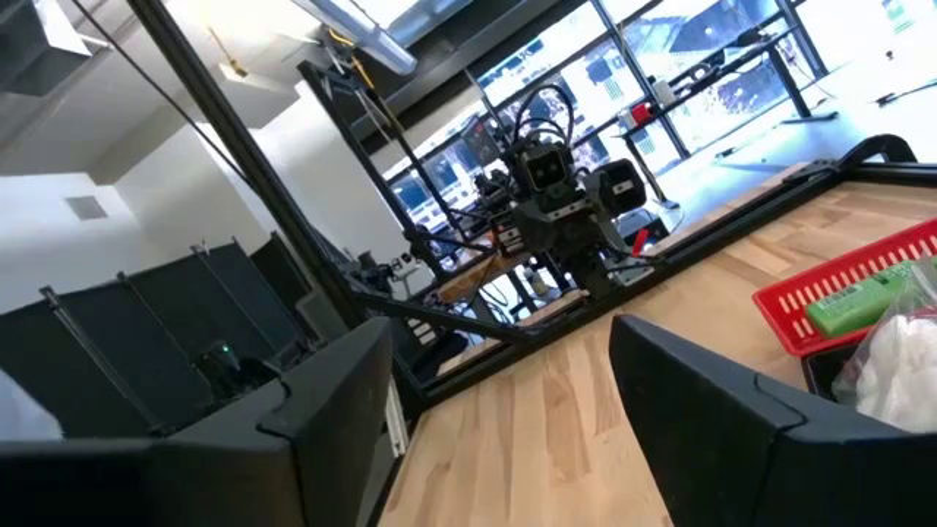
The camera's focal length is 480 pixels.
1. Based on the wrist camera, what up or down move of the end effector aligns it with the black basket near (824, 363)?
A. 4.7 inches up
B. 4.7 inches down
B
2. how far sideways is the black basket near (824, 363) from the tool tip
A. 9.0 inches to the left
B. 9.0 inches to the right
B
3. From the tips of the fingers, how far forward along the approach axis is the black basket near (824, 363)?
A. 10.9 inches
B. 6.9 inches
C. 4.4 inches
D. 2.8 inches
B
